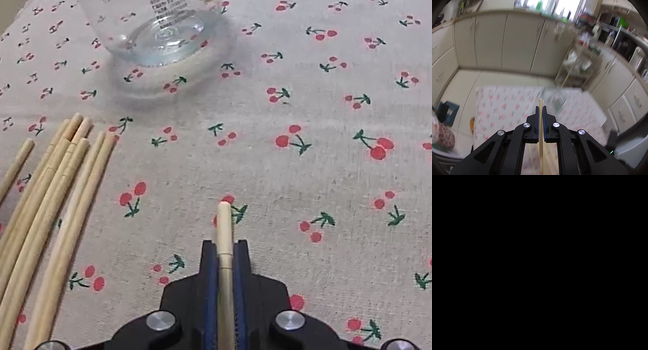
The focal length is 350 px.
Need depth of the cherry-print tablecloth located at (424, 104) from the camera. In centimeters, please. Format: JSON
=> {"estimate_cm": 14.6}
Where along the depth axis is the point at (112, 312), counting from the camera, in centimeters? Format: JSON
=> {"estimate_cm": 12.9}
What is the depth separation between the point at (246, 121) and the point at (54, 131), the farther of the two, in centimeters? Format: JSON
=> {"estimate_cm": 3.2}
